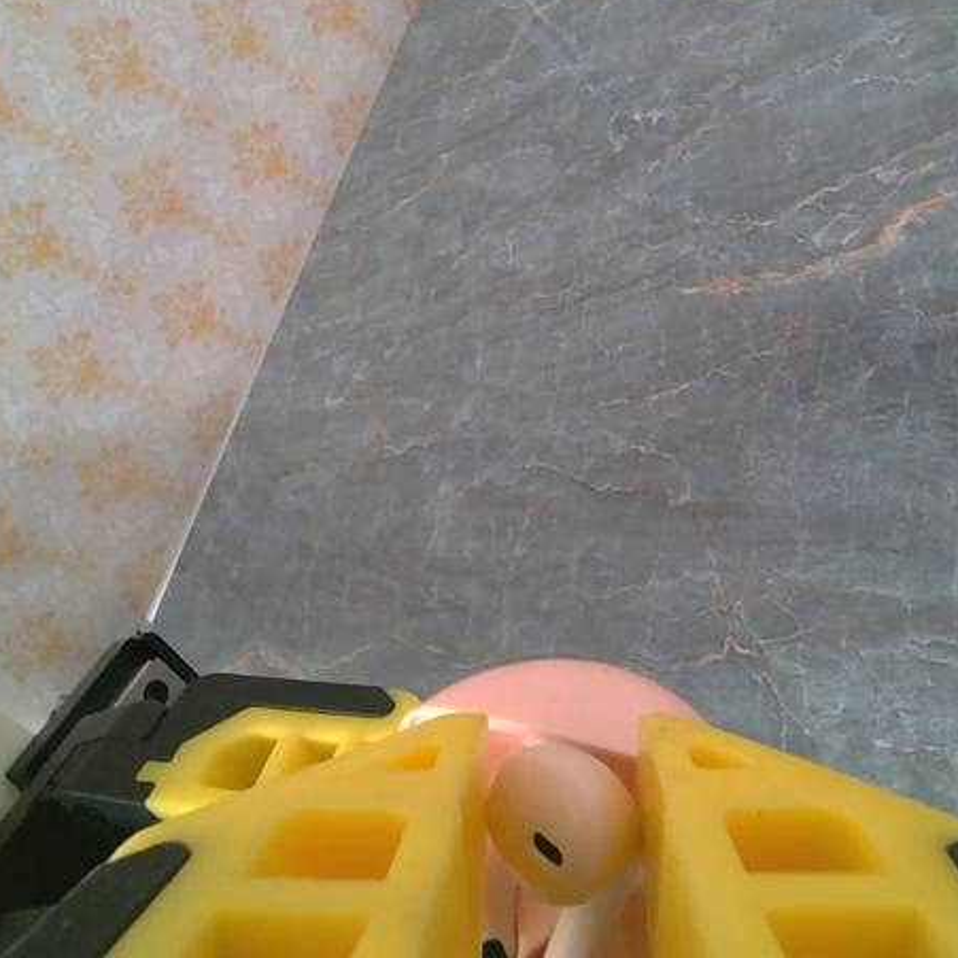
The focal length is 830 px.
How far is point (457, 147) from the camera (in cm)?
55.9
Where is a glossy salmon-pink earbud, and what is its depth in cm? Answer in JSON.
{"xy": [557, 820], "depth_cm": 8.4}
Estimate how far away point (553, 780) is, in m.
0.085
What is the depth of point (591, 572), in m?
0.380
